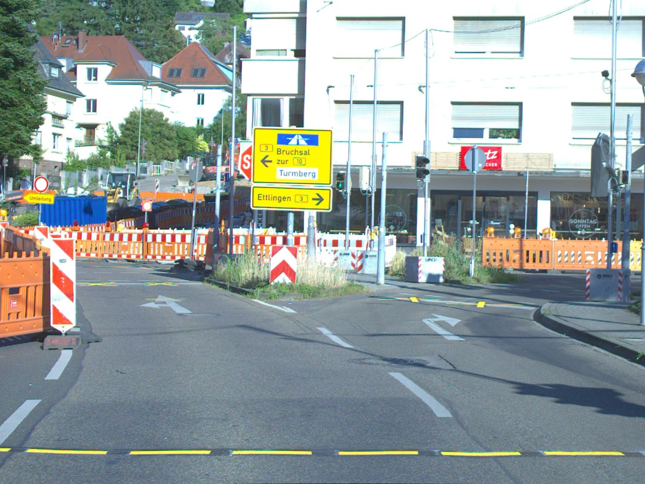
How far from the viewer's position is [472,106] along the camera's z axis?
160 feet

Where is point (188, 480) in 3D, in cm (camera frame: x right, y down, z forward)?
(-79, 139, 812)

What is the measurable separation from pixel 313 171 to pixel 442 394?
56.1ft

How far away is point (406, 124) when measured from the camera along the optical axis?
1943 inches

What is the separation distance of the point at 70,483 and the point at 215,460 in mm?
1136

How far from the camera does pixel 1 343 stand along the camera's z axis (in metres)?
16.8

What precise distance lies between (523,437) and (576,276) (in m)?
28.4

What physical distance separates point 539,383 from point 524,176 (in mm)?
34357

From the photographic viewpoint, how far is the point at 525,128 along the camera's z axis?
159 ft

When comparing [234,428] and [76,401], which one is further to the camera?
[76,401]

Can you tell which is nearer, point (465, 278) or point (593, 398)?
point (593, 398)

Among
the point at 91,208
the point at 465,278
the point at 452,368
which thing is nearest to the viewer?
the point at 452,368

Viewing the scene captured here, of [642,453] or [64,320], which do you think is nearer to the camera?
[642,453]

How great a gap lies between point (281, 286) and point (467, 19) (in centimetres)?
2474

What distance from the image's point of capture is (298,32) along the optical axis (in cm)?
5082

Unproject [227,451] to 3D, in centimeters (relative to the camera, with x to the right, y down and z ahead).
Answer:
(-64, 140, 928)

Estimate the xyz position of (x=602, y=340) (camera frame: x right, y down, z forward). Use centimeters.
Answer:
(365, 127, 1800)

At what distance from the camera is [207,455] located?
8.97 m

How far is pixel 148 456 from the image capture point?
29.2ft

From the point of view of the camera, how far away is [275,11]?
5083 centimetres

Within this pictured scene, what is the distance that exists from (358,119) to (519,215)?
22.1 ft

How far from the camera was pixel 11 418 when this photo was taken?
34.0 feet

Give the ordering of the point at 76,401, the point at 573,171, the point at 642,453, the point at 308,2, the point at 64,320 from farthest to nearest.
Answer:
the point at 308,2, the point at 573,171, the point at 64,320, the point at 76,401, the point at 642,453
